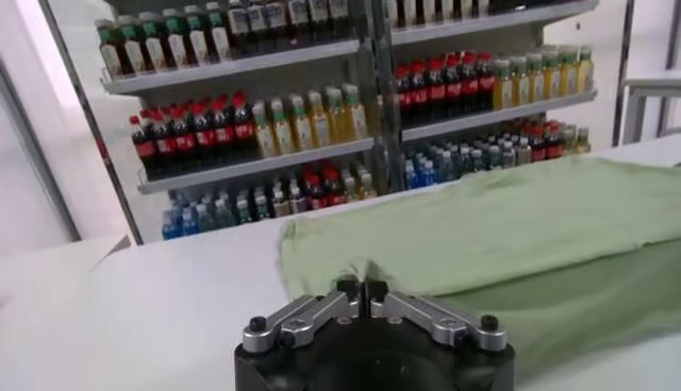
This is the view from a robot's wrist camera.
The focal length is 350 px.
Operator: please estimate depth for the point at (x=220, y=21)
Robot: 1.21 m
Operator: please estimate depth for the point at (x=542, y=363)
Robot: 0.25 m
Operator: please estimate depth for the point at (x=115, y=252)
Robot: 0.54 m
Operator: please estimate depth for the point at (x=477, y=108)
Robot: 1.44 m
